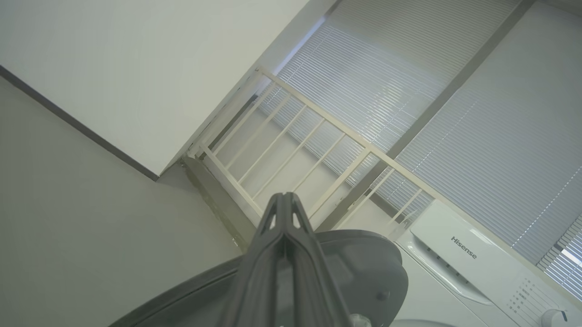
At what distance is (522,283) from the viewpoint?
0.347m

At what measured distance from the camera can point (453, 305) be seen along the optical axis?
1.201 ft

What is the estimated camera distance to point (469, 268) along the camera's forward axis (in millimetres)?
380

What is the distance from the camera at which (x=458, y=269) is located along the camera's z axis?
0.386m

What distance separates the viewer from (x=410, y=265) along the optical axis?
41.2 centimetres

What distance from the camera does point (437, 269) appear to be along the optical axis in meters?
0.395

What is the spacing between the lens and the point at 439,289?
380 millimetres

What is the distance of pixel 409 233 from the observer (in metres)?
0.431

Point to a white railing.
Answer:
(355, 138)
